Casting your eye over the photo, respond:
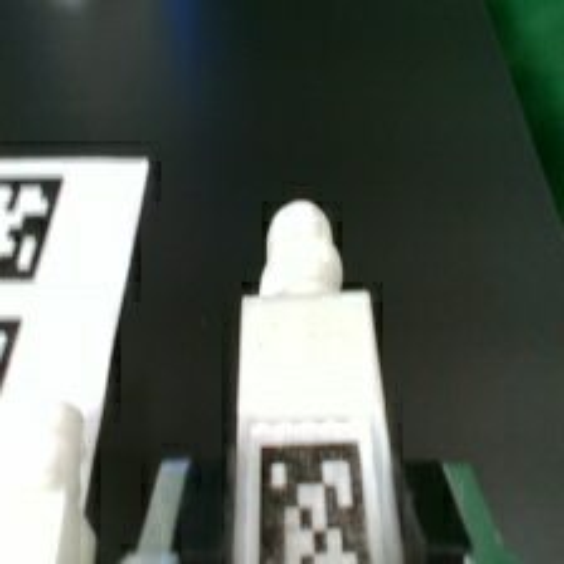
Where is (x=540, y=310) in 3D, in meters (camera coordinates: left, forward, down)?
(-0.135, 0.212, 0.010)

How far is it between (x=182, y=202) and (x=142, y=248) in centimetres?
2.9

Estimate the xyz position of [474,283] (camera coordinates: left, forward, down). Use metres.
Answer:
(-0.103, 0.218, 0.002)

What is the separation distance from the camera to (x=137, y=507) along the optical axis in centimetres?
17.0

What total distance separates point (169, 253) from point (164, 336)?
33mm

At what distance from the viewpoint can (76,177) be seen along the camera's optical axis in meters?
0.248

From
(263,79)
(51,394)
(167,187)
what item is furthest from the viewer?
(263,79)

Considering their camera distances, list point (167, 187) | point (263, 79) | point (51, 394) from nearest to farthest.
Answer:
point (51, 394), point (167, 187), point (263, 79)

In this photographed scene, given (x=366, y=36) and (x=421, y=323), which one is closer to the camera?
(x=421, y=323)

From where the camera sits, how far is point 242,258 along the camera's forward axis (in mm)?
224

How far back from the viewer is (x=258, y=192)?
0.803 ft

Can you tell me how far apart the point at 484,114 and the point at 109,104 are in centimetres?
25.9

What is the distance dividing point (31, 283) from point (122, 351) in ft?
0.197

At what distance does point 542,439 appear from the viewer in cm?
18.3

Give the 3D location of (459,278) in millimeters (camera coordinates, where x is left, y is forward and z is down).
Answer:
(-95, 219, 0)

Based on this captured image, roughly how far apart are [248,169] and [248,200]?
0.016 m

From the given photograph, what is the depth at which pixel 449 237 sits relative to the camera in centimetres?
23.1

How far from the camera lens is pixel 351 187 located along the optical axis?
0.247m

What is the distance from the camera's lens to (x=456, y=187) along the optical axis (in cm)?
24.7

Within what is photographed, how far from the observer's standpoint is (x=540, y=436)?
0.184 meters

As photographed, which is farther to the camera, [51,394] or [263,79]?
[263,79]

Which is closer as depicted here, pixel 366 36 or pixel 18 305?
pixel 18 305
